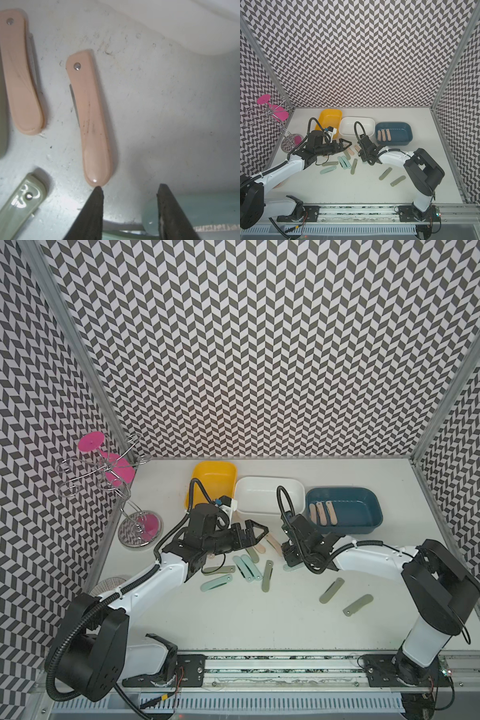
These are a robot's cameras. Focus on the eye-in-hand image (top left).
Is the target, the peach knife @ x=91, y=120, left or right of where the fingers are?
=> The peach knife @ x=91, y=120? left.
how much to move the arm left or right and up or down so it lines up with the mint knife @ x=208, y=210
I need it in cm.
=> Correction is 6.7 cm to the right and 3.5 cm down.
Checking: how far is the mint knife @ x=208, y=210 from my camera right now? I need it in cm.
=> 12.1 cm or so.
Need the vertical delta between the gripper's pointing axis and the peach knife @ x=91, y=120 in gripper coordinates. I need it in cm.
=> The peach knife @ x=91, y=120 is 1.9 cm up.
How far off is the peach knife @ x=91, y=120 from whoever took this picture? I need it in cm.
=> About 12.8 cm.
